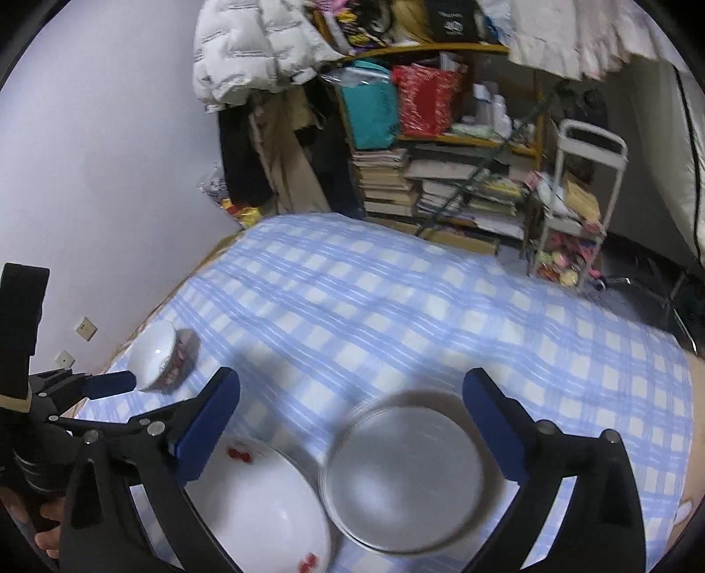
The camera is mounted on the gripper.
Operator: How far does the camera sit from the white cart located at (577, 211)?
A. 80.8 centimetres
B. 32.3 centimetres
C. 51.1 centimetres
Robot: C
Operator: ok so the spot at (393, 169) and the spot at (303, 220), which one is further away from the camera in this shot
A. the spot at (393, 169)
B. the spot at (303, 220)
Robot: A
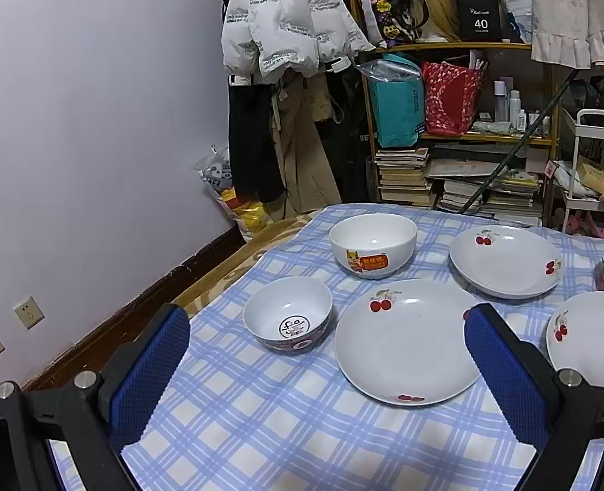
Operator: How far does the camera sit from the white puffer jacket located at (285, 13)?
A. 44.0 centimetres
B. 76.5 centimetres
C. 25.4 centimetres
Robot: B
